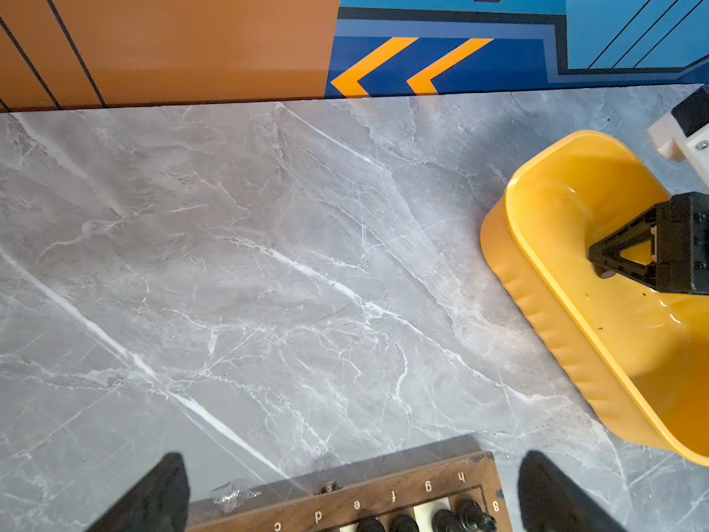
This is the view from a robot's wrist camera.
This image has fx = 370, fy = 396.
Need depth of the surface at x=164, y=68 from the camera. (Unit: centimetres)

Approx. 31.6cm.

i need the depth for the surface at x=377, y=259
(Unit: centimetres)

Approx. 32.3cm.

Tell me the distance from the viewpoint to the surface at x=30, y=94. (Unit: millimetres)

Approx. 310mm.

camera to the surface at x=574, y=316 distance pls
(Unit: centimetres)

Approx. 26.6cm.

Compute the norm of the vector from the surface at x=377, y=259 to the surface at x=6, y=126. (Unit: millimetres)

Approx. 310mm.

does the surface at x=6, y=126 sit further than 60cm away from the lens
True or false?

False.

